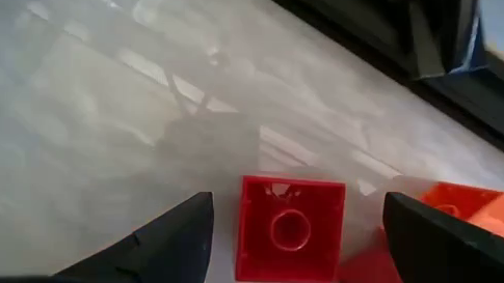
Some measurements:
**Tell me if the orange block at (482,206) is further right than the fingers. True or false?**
True.

